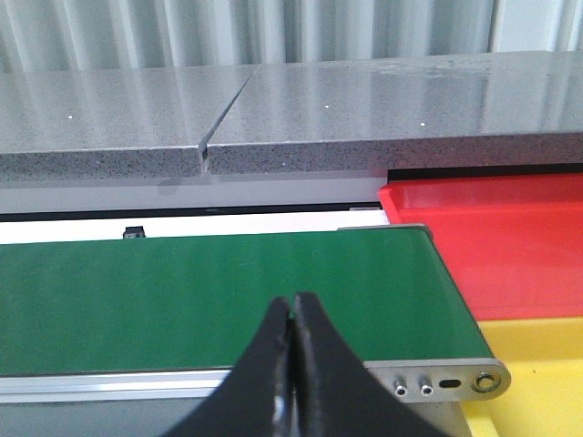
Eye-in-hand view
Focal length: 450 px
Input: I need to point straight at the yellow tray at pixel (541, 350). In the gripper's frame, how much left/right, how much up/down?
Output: right by 18.0 centimeters, down by 14.2 centimeters
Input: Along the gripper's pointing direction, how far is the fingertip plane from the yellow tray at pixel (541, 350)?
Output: 17.7 centimeters
